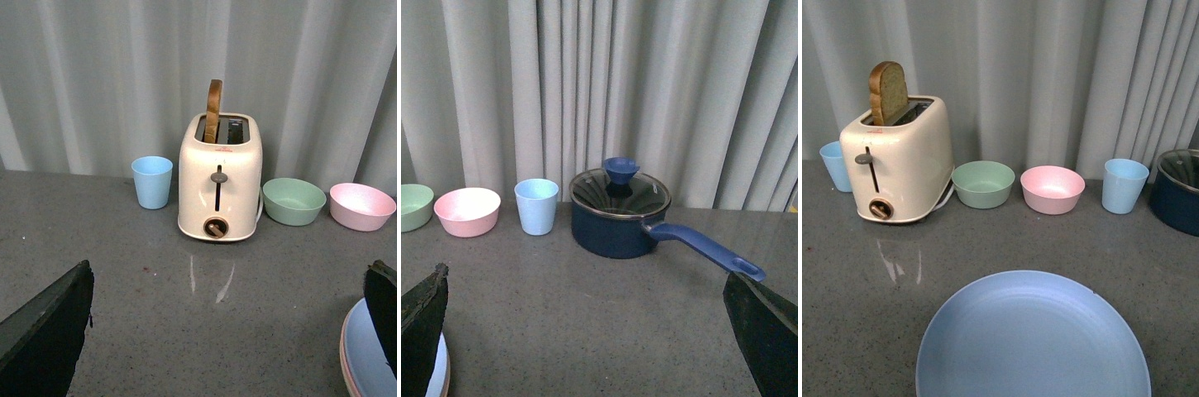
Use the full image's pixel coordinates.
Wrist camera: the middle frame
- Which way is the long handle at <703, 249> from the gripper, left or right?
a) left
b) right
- b
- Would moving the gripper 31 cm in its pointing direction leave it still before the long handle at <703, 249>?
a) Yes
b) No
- b
